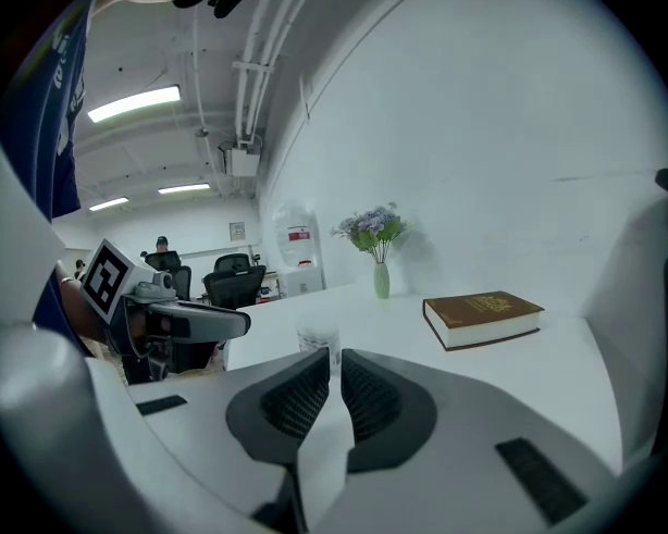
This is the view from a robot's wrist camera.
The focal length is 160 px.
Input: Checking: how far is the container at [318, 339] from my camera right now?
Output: Approx. 22 cm
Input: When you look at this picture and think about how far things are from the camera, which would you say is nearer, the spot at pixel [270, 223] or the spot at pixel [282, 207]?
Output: The spot at pixel [282, 207]
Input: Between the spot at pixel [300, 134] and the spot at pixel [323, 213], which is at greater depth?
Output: The spot at pixel [300, 134]
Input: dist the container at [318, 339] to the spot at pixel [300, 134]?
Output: Approx. 185 cm
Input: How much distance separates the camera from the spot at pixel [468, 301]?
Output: Approx. 32 cm
